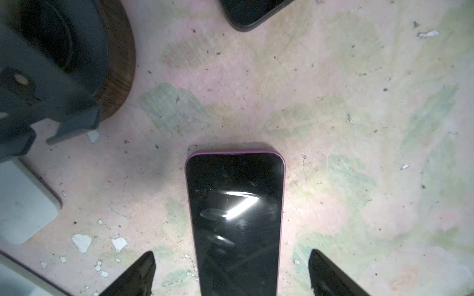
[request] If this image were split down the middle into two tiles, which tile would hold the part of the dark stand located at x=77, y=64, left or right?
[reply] Left
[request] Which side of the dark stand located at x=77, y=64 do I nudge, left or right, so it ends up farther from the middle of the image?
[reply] Right
